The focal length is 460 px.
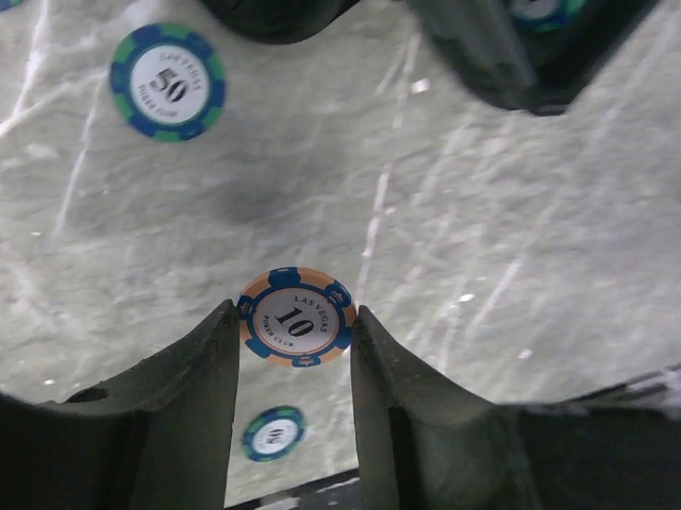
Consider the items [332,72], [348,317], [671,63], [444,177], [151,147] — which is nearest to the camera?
[348,317]

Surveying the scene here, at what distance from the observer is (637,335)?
0.457 metres

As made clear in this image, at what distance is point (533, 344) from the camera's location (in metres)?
0.367

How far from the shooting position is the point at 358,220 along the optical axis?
229mm

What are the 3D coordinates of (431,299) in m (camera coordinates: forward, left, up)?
(0.283, -0.055, -0.027)

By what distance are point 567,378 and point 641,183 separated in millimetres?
185

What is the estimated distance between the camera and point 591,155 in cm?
29.7

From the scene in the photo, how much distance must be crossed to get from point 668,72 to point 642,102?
2.5 centimetres

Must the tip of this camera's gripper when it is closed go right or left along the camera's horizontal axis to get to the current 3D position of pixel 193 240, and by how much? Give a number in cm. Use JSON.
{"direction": "left", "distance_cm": 4.9}

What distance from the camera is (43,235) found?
0.162 m

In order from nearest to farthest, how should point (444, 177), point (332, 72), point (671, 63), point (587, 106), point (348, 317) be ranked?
1. point (348, 317)
2. point (332, 72)
3. point (444, 177)
4. point (587, 106)
5. point (671, 63)

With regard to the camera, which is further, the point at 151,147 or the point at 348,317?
the point at 151,147

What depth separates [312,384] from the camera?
0.869ft

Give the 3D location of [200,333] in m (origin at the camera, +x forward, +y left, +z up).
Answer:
(0.111, 0.034, -0.019)

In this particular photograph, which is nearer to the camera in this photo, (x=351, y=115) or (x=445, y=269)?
(x=351, y=115)

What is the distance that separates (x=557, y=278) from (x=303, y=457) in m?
0.218

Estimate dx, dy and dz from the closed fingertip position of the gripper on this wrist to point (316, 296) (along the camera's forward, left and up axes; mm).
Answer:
(-7, -6, 5)

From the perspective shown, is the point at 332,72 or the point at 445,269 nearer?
the point at 332,72

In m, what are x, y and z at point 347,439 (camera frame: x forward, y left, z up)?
(0.305, -0.004, -0.123)

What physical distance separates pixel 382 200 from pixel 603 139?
165mm

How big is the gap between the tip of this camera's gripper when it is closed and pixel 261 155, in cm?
7.5

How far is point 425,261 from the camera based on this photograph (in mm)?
265

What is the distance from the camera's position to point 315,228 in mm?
219

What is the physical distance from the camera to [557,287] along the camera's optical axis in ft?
1.138

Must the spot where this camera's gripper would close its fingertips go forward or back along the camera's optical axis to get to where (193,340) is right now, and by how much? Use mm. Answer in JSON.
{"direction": "back", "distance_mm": 43}

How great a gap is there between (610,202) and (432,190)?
0.166m

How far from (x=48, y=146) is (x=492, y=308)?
27.3 cm
